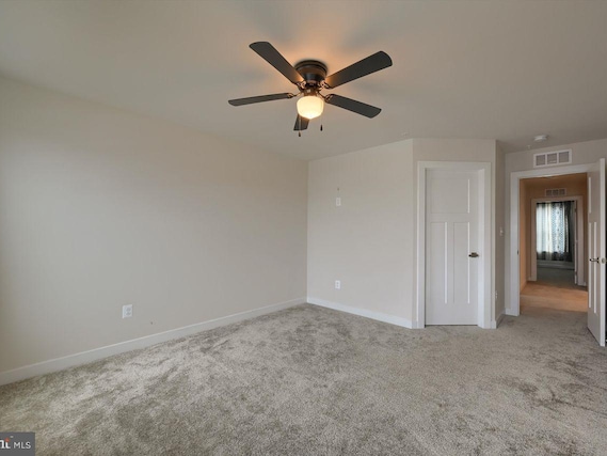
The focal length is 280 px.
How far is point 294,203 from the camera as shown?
4.53 metres

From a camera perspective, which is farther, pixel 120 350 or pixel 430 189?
pixel 430 189

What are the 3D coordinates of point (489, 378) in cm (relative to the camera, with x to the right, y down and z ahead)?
(153, 124, 232)

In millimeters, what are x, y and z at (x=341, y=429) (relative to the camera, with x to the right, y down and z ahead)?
(237, 1242, 1735)

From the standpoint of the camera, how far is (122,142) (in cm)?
275

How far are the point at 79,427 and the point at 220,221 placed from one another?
226 centimetres

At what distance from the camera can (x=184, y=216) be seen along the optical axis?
3208mm

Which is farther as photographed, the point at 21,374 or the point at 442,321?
the point at 442,321

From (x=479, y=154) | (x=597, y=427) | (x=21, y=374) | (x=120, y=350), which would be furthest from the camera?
(x=479, y=154)

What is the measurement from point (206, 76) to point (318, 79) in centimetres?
86

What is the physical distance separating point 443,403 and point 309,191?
11.2 feet

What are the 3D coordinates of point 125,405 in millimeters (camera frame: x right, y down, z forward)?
(-1237, 1230, 1953)

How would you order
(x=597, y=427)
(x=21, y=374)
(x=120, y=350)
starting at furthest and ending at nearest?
(x=120, y=350) > (x=21, y=374) > (x=597, y=427)

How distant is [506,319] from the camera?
3861 millimetres

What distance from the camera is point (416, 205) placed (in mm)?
3548

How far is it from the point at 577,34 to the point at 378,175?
2.37m

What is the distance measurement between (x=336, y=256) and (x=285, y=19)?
10.9ft

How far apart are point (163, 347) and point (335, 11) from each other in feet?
10.4

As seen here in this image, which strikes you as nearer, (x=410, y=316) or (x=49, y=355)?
(x=49, y=355)

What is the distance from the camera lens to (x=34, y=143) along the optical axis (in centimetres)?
230

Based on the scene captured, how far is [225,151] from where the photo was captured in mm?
3568

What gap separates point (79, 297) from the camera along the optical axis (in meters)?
2.51

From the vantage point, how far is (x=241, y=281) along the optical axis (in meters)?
3.77
